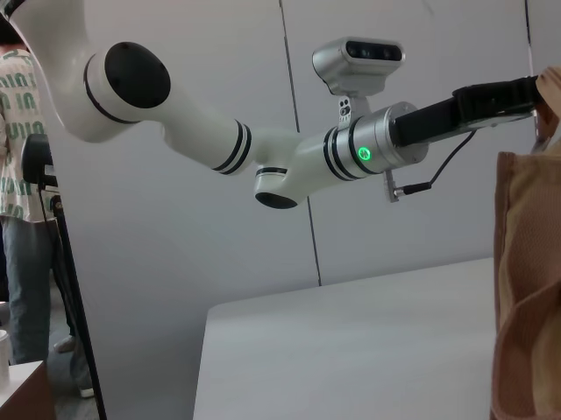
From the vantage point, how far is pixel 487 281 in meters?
0.803

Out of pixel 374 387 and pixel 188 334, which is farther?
pixel 188 334

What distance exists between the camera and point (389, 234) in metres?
0.925

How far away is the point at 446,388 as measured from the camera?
0.506 meters

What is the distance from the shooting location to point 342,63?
0.474 metres

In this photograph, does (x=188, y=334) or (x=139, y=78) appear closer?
(x=139, y=78)

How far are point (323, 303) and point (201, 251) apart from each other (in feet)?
0.766

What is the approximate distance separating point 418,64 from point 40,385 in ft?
3.690

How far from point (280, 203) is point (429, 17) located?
1.661ft

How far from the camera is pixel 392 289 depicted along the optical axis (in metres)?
0.824

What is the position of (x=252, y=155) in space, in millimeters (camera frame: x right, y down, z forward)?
(-36, -59, 555)

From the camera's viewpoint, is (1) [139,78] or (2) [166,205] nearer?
(1) [139,78]

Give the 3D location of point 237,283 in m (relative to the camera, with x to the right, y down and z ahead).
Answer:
(-0.083, 0.124, 0.910)

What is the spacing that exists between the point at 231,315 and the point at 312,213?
0.224 metres

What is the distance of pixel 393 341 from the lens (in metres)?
0.630

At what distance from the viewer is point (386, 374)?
552 millimetres

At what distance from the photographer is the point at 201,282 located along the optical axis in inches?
35.58

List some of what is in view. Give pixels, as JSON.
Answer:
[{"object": "person", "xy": [17, 175]}]
